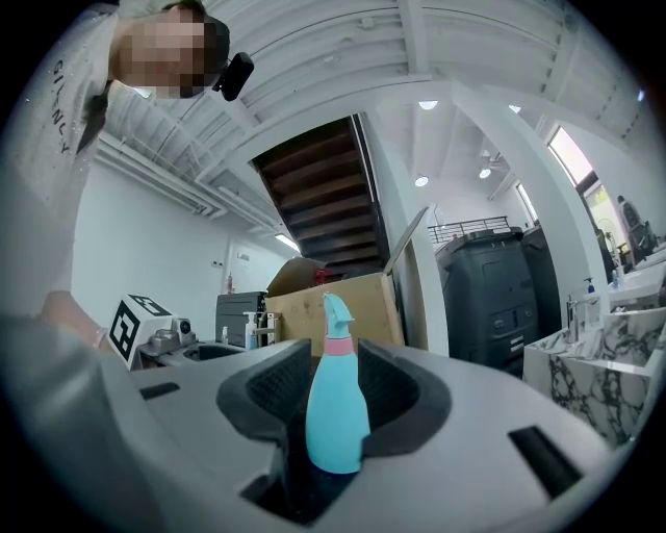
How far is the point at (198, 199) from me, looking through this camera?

175.8cm, roughly.

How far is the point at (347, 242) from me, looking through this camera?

229.4cm, roughly.

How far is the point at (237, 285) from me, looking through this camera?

266.4cm, roughly.

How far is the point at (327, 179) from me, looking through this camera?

177.9cm, roughly.

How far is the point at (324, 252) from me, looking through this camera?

248.9cm, roughly.

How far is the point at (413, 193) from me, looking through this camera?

75.8cm, roughly.

